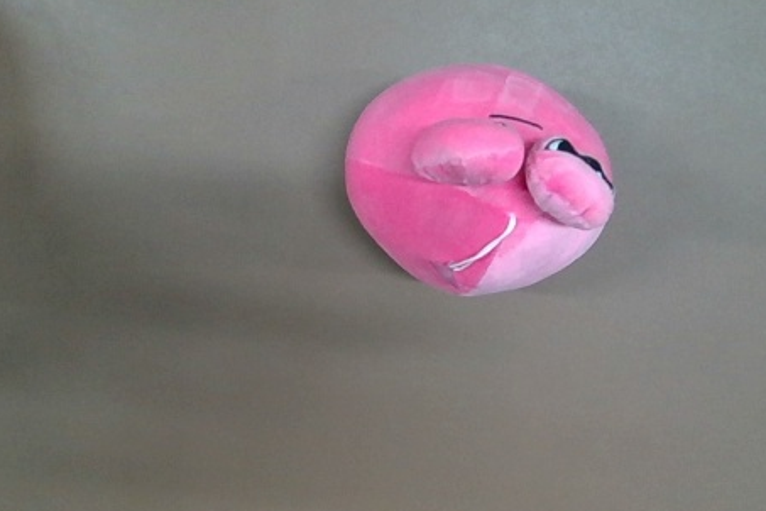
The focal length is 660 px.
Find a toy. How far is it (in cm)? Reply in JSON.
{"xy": [481, 178], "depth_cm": 35.1}
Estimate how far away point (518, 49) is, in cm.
49.3
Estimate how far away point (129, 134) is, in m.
0.535
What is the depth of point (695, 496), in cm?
61.5
